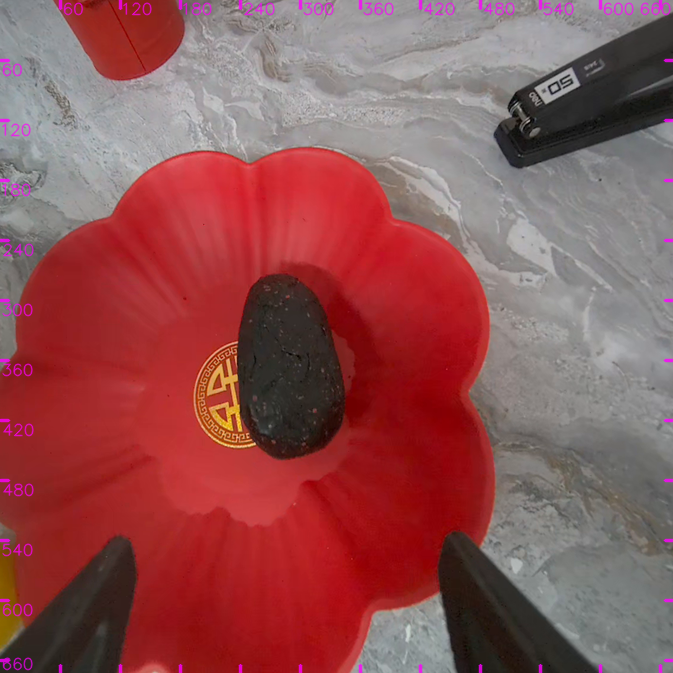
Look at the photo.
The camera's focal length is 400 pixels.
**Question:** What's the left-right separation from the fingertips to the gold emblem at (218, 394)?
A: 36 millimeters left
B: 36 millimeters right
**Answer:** A: 36 millimeters left

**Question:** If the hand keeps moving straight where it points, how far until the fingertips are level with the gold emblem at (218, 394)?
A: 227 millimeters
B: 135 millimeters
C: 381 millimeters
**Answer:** B: 135 millimeters

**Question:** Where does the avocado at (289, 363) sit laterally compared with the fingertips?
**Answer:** 5 millimeters right

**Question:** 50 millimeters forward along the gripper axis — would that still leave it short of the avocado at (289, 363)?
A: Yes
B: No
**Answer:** A: Yes

